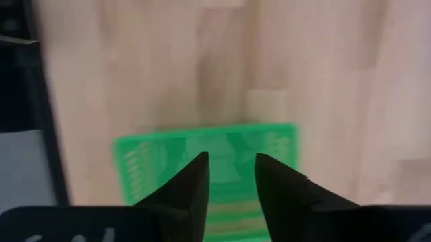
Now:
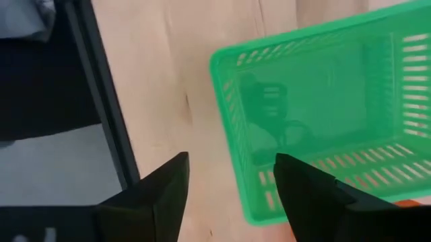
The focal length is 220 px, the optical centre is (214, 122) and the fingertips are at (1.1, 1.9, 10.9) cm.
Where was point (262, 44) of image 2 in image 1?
[159, 137]
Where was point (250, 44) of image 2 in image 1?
[154, 135]
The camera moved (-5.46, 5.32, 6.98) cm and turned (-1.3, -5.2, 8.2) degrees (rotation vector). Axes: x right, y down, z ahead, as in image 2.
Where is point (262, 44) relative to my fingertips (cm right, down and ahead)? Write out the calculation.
In image 1: (159, 137)
Lens distortion: small
Without the rotation = (159, 137) rotated by (1.3, 5.2, -8.2) degrees = (182, 138)
Disparity in y = 138 - 44 = 94 px
Pixels from centre = 138 - 122 = 16 px
Depth = (focal length * move down - pixels from centre * move ahead) / disparity = (220 * 5.32 - 16 * 6.98) / 94 = (1170.4 - 111.68) / 94 = 1058.72 / 94 = 11.3 cm
Right of the camera = (x - centre x) * depth / focal length = (262 - 214) * 11.3 / 220 = 2.5 cm
Down from the camera = (y - centre y) * depth / focal length = (44 - 122) * 11.3 / 220 = -4.0 cm
From the fingertips = (right, down, depth) - fingertips = (2.5, -4.0, 11.3) - (1.1, 1.9, 10.9) = (1.4, -5.9, 0.4) cm
Would the fingertips close on that exact spot? no
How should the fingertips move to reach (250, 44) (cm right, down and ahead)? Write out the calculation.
In image 1: (154, 135)
Lens distortion: small
Without the rotation = (154, 135) rotated by (1.3, 5.2, -8.2) degrees = (177, 137)
Disparity in y = 137 - 44 = 93 px
Pixels from centre = 137 - 122 = 15 px
Depth = (focal length * move down - pixels from centre * move ahead) / disparity = (220 * 5.32 - 15 * 6.98) / 93 = (1170.4 - 104.7) / 93 = 1065.7 / 93 = 11.5 cm
Right of the camera = (x - centre x) * depth / focal length = (250 - 214) * 11.5 / 220 = 1.9 cm
Down from the camera = (y - centre y) * depth / focal length = (44 - 122) * 11.5 / 220 = -4.1 cm
From the fingertips = (right, down, depth) - fingertips = (1.9, -4.1, 11.5) - (1.1, 1.9, 10.9) = (0.8, -6.0, 0.6) cm
Would the fingertips close on that exact spot? no
